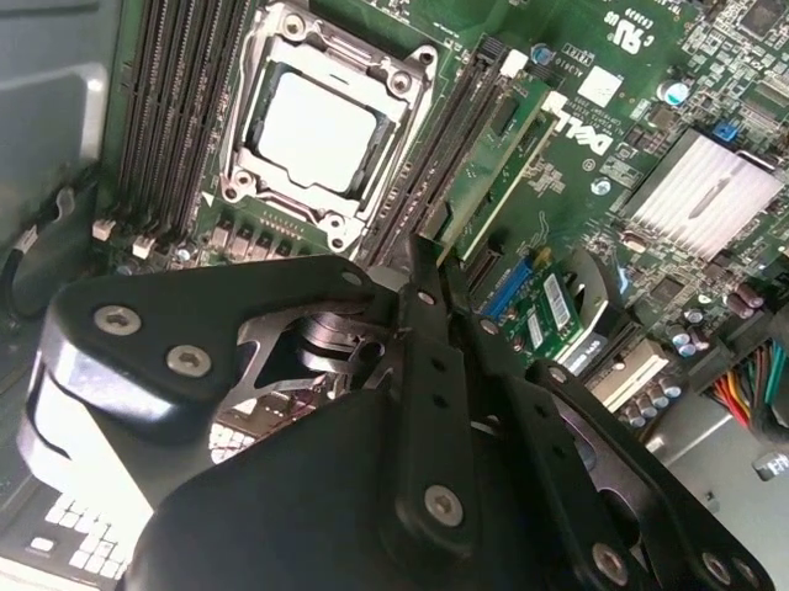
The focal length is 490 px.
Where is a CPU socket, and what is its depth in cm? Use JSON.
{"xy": [329, 111], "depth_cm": 20.2}
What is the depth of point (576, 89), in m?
0.195
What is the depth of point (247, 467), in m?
0.066
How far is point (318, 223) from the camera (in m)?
0.233
